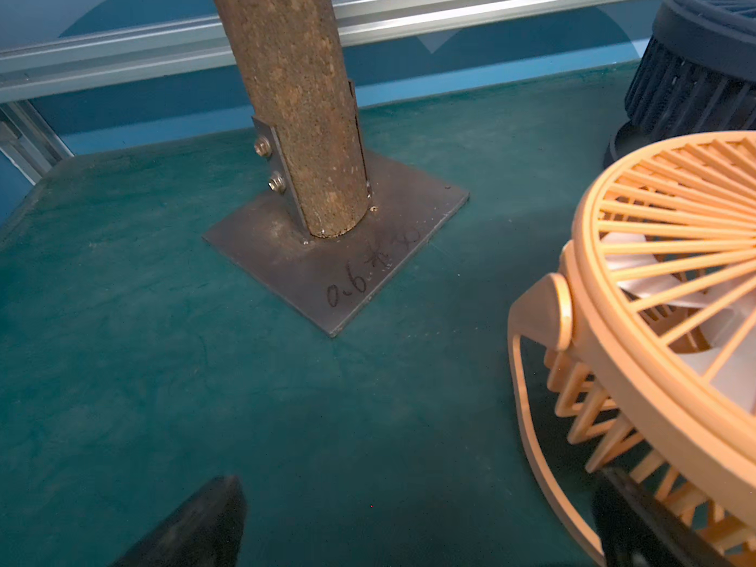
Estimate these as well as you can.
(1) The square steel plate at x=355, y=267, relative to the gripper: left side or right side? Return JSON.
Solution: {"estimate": "left"}
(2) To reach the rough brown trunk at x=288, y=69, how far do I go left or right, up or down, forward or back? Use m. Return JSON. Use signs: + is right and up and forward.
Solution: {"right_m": -0.062, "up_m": 0.087, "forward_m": 0.133}
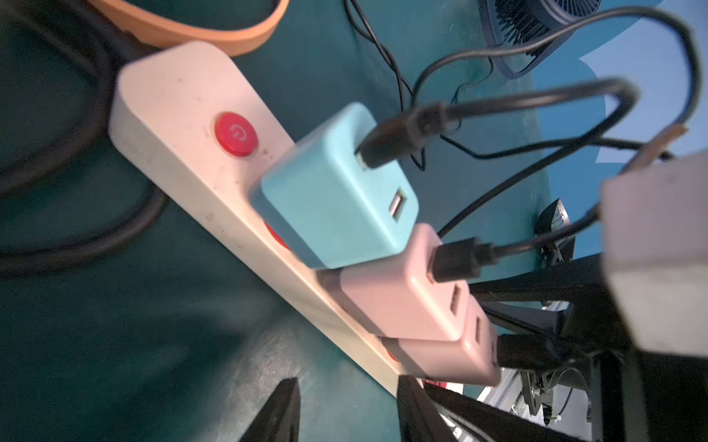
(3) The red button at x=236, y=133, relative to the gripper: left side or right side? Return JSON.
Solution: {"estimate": "left"}
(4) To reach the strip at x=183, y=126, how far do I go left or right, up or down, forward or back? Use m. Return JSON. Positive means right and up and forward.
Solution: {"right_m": -0.055, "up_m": 0.081, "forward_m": 0.026}
